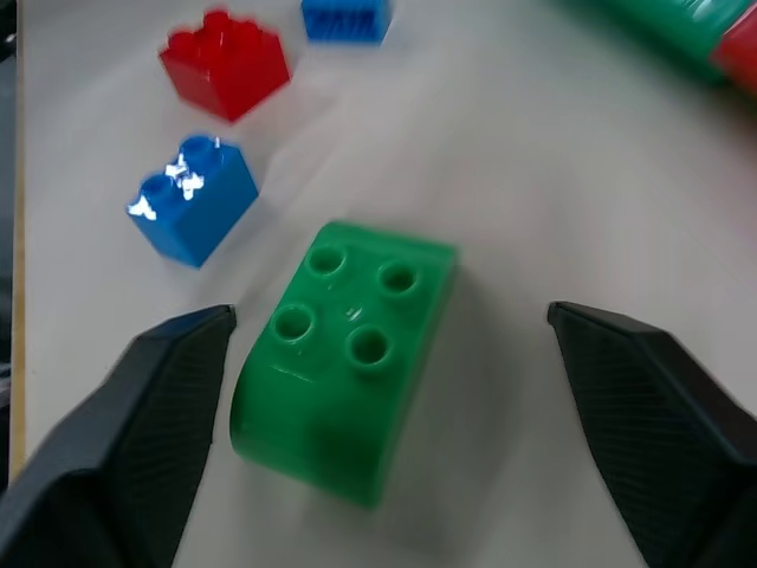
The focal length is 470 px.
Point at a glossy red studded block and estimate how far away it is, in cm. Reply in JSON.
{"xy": [225, 65], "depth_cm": 15.8}
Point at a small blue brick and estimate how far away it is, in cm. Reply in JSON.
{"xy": [185, 207], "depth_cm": 12.4}
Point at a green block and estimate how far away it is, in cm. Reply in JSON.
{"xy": [332, 367], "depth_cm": 9.1}
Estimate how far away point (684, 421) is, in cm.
6.1
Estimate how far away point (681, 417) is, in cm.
6.1
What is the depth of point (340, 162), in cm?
15.4
